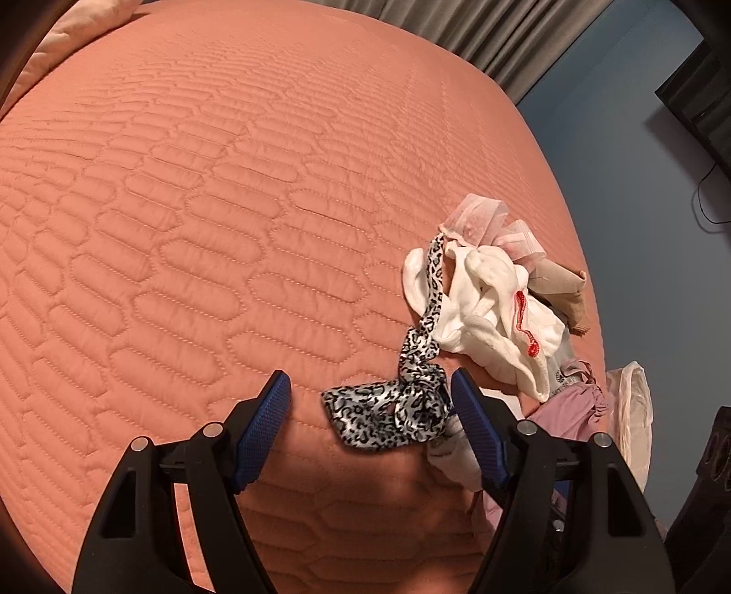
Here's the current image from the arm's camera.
For this image, determine the depth of the spot at column 157, row 401.
A. 105 mm B. 54 mm C. 28 mm
Answer: A
So how far away from us is the spot at column 284, row 101 in this picture?
A. 227 mm B. 480 mm
Answer: A
Figure out whether the spot at column 553, row 451 or the spot at column 351, row 182 is nearer the camera.
A. the spot at column 553, row 451 B. the spot at column 351, row 182
Answer: A
Which lies at the greater depth: the spot at column 501, row 187 or the spot at column 508, row 320?
A. the spot at column 508, row 320 B. the spot at column 501, row 187
Answer: B
distance camera the spot at column 168, row 115
A. 572 mm B. 312 mm C. 170 mm D. 93 mm
Answer: C
How far is it from the spot at column 157, row 401 over to the spot at column 508, row 320?
A. 27 mm B. 105 mm C. 53 mm D. 210 mm
Answer: D
